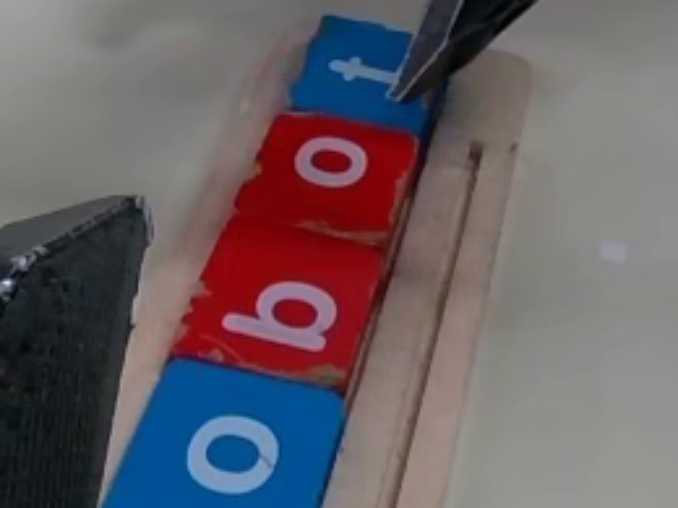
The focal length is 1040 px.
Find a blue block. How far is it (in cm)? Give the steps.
Location: (230, 457)
Edges: (137, 434), (321, 490)
Size in the image = √((321 − 137)² + (490 − 434)²) = 192 px
Physical size ≈ 3.0 cm
Depth = focal length × physical size / size in the image = 1040 × 3.0 / 192 = 16.2 cm
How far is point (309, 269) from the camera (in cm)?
18.4
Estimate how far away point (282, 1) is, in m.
0.25
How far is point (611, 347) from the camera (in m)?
0.19
